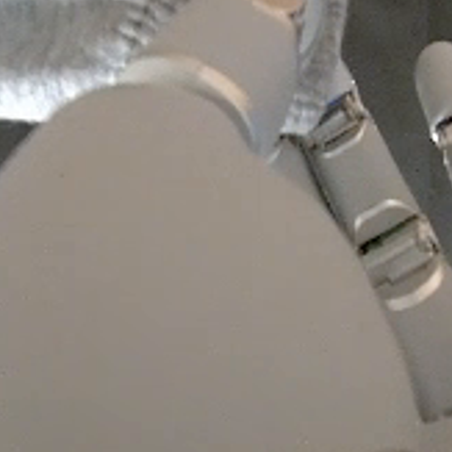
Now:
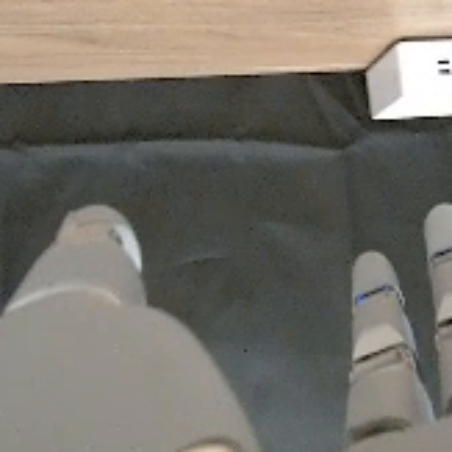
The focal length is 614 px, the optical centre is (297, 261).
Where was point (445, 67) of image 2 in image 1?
out of view
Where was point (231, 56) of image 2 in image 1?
out of view
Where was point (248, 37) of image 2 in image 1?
out of view
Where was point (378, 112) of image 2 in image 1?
out of view
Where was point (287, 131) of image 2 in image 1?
out of view
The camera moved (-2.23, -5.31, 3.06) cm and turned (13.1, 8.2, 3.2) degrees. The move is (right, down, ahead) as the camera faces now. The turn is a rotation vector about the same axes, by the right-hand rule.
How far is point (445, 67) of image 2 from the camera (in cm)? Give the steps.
Same point in image 1: out of view, so can't triangulate
Depth by eye ≈ 51.2 cm
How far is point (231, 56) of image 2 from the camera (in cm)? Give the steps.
Same point in image 1: out of view, so can't triangulate
Depth by eye ≈ 49.3 cm
